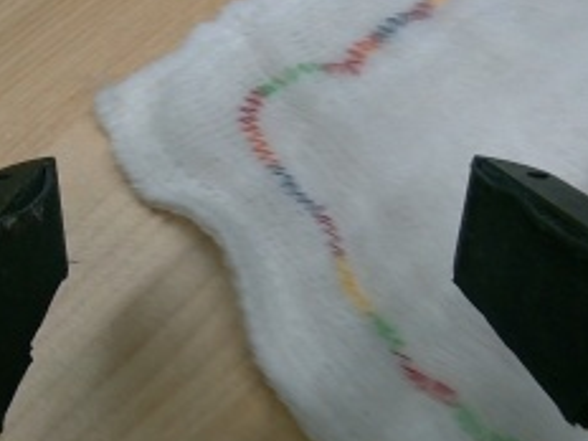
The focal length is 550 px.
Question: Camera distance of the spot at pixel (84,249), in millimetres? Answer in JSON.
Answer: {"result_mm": 120}

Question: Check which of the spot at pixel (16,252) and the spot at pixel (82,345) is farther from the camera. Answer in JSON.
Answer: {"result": "spot at pixel (82,345)"}

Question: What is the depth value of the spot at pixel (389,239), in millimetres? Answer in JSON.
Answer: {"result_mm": 127}

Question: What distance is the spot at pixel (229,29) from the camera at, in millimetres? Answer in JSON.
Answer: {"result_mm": 141}

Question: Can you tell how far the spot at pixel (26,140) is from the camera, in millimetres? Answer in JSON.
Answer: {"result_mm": 128}

